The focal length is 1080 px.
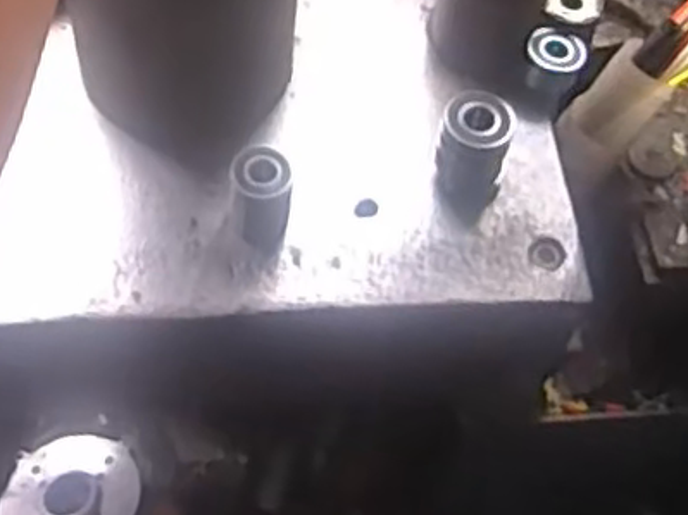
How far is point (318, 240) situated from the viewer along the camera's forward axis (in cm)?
61.9

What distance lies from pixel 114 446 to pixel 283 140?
1.340 feet

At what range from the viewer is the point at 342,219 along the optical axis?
62.6 cm

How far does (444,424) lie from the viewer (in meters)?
0.91

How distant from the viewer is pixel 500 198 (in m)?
0.64

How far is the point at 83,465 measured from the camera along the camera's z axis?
935 millimetres

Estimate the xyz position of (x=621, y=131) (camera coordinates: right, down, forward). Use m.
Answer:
(0.181, -0.083, 0.720)

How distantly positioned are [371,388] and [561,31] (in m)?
0.38

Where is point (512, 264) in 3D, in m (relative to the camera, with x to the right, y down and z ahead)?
(0.093, 0.003, 0.613)

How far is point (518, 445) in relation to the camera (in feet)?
2.97

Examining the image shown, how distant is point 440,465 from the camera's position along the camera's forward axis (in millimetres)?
916

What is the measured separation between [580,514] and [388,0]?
1.504ft

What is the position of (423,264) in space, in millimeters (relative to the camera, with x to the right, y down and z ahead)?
(44, 3, 611)

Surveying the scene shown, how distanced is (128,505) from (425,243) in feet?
1.39

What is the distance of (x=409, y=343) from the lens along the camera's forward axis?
0.91 metres

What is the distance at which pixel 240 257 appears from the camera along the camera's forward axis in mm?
604
